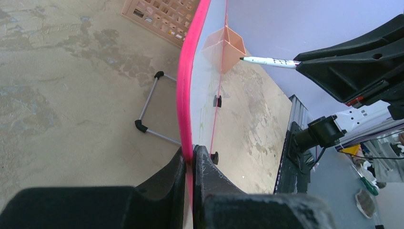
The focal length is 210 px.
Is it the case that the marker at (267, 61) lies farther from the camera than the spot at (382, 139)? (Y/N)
N
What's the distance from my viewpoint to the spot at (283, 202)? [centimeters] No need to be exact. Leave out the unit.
3
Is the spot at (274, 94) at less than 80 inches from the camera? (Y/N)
Y
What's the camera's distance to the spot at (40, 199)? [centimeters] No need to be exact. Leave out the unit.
3
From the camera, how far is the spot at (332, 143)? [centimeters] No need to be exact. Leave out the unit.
59
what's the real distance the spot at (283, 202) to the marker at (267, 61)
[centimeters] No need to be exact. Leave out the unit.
25
